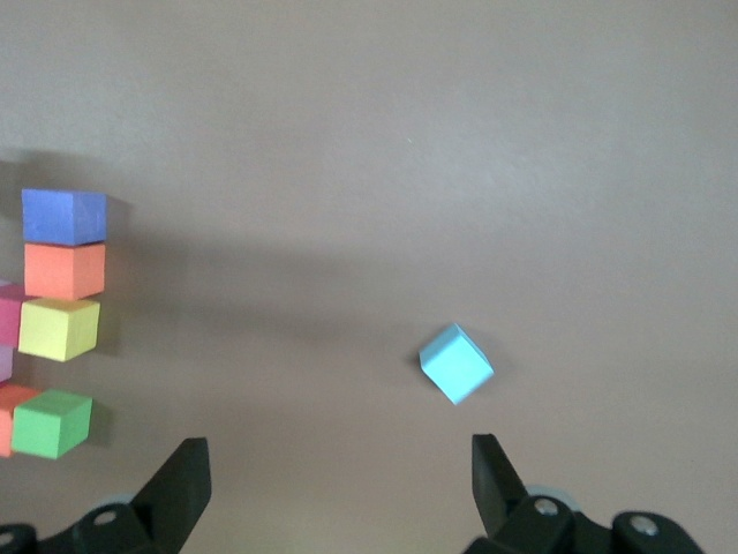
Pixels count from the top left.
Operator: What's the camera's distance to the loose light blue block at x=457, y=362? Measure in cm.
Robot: The depth is 51.4 cm.
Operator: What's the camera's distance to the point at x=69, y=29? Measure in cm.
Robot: The depth is 53.1 cm.
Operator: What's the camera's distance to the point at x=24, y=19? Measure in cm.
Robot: The depth is 53.2 cm.
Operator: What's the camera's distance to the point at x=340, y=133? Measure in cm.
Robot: The depth is 53.4 cm.
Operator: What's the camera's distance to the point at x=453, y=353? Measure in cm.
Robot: The depth is 51.2 cm.
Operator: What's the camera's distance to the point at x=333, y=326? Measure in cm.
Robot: The depth is 57.5 cm.
